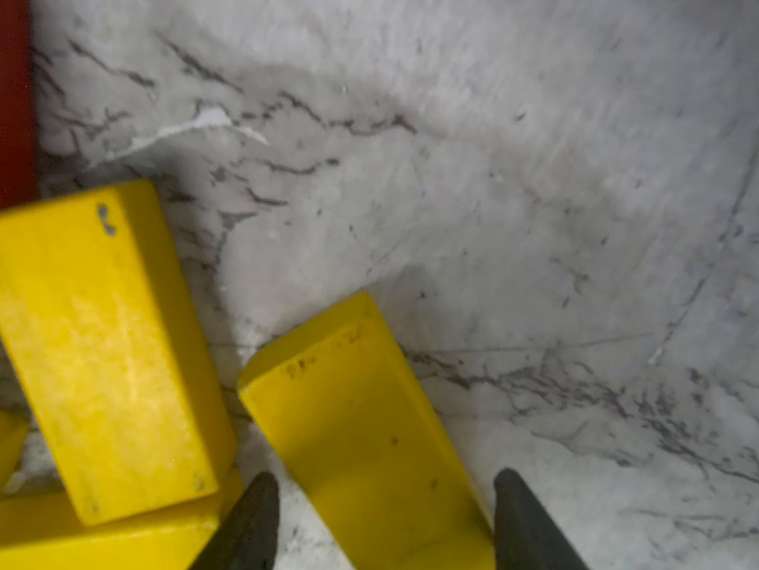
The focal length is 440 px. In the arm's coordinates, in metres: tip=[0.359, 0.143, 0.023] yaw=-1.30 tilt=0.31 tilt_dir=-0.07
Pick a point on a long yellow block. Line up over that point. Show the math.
Long yellow block: pixel (333, 398)
Where the gripper would land: (391, 502)
Offset right in the image ~ -0.012 m
Offset up in the image ~ 0.024 m
Image right, in the arm's axes = (cos(yaw), sin(yaw)) = (cos(-1.30), sin(-1.30)) = (0.267, -0.964)
Image up, in the arm's axes = (-sin(yaw), cos(yaw)) = (0.964, 0.267)
Move = offset right * image right + offset up * image up = -0.012 * (0.267, -0.964) + 0.024 * (0.964, 0.267) = (0.020, 0.018) m
Target = tip + move = (0.359, 0.143) + (0.020, 0.018) = (0.379, 0.161) m
Length of the move = sqrt(0.020**2 + 0.018**2) = 0.027 m
Lined up before the move (within 0.02 m)? 0.027 >= 0.02, so no
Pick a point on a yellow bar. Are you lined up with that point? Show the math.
Yellow bar: pixel (75, 261)
Where the gripper would land: (391, 502)
Offset right in the image ~ -0.056 m
Offset up in the image ~ 0.051 m
Image right, in the arm's axes = (cos(yaw), sin(yaw)) = (cos(-1.30), sin(-1.30)) = (0.267, -0.964)
Image up, in the arm's axes = (-sin(yaw), cos(yaw)) = (0.964, 0.267)
Move = offset right * image right + offset up * image up = -0.056 * (0.267, -0.964) + 0.051 * (0.964, 0.267) = (0.034, 0.068) m
Target = tip + move = (0.359, 0.143) + (0.034, 0.068) = (0.393, 0.211) m
Length of the move = sqrt(0.034**2 + 0.068**2) = 0.076 m
Lined up (within 0.02 m)? 0.076 >= 0.02, so no
